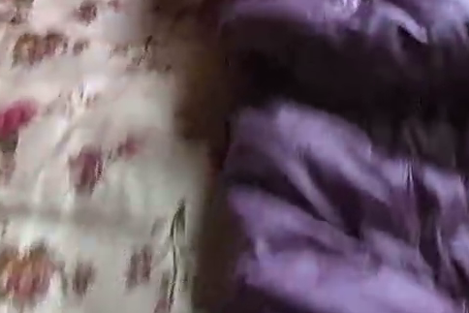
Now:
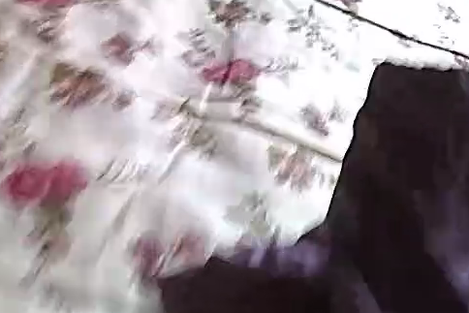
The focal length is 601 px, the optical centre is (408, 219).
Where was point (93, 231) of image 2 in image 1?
[37, 151]
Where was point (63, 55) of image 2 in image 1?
[27, 28]
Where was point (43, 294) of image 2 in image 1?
out of view
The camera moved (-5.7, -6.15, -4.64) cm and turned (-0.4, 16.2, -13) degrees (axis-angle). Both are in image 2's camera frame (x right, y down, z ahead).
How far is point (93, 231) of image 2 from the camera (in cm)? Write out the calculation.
Same point in image 1: (37, 151)
Lens distortion: too large to triangulate
Estimated depth ≈ 18.3 cm
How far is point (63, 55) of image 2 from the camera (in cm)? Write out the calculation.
Same point in image 1: (27, 28)
Lens distortion: too large to triangulate
Estimated depth ≈ 21.3 cm
